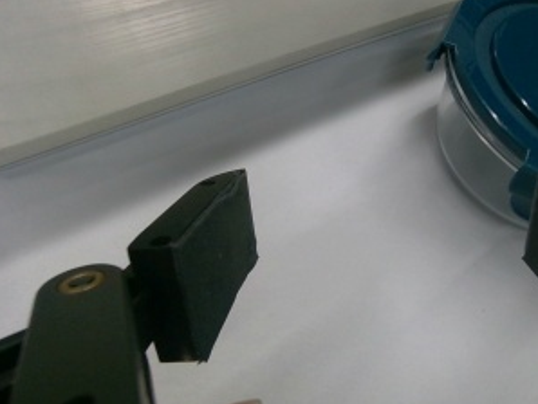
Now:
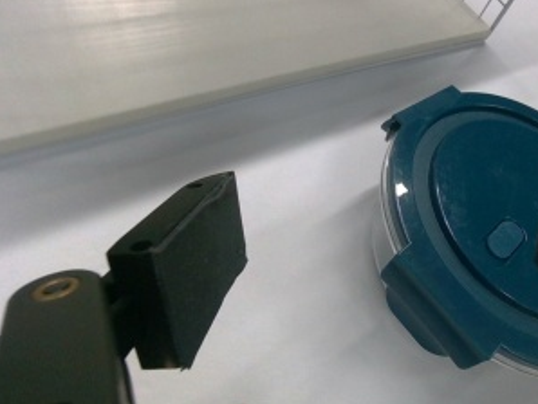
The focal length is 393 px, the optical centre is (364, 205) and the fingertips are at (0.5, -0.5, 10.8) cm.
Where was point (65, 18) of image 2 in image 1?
[72, 17]
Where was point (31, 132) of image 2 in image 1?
[45, 134]
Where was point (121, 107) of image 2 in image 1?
[133, 100]
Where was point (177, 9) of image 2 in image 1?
out of view
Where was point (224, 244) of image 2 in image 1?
[237, 240]
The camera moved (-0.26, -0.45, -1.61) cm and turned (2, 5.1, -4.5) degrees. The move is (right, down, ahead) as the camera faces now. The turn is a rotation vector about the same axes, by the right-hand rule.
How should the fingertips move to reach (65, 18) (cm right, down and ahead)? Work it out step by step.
Match in image 1: (72, 17)
Lens distortion: small
Corrected for the turn = (72, 17) rotated by (-2, -5.1, 4.5) degrees = (36, -4)
Parallax in x = 36 − 65 = -29 px
Pixels from centre = 36 − 364 = -328 px
Depth = (focal length × move right − pixels from centre × move ahead) / parallax = (393 × (-0.26) − (-328) × (-1.61)) / (-29) = (-102.18 − 528.08) / (-29) = -630.26 / (-29) = 21.7 cm
Right of the camera ≈ -16.7 cm
Down from the camera ≈ -10.5 cm
From the fingertips = (right, down, depth) − fingertips = (-16.7, -10.5, 21.7) − (0.5, -0.5, 10.8) = (-17.2, -10.0, 10.9) cm
Between the fingers? no
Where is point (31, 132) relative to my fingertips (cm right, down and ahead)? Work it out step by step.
Match in image 1: (45, 134)
Lens distortion: small
Corrected for the turn = (45, 134) rotated by (-2, -5.1, 4.5) degrees = (-8, 115)
Parallax in x = -8 − 31 = -39 px
Pixels from centre = -8 − 364 = -372 px
Depth = (focal length × move right − pixels from centre × move ahead) / parallax = (393 × (-0.26) − (-372) × (-1.61)) / (-39) = (-102.18 − 598.92) / (-39) = -701.1 / (-39) = 18.0 cm
Right of the camera ≈ -15.4 cm
Down from the camera ≈ -3.4 cm
From the fingertips = (right, down, depth) − fingertips = (-15.4, -3.4, 18.0) − (0.5, -0.5, 10.8) = (-15.9, -2.9, 7.2) cm
Between the fingers? no
